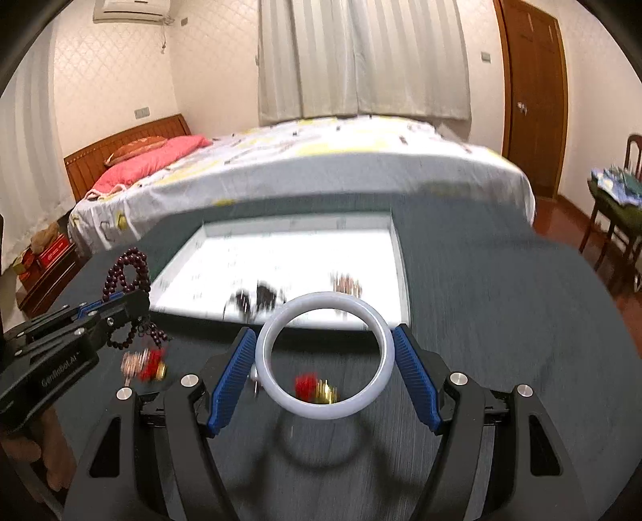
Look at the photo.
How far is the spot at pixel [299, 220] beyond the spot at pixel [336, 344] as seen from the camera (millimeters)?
161 millimeters.

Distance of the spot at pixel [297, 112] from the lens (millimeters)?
1645 millimeters.

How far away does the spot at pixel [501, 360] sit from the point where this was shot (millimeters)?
174 millimeters.

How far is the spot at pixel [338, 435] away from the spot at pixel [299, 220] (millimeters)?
301 millimeters.

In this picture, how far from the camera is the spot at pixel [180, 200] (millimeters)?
655 millimeters.

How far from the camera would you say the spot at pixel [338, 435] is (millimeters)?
154 millimeters.

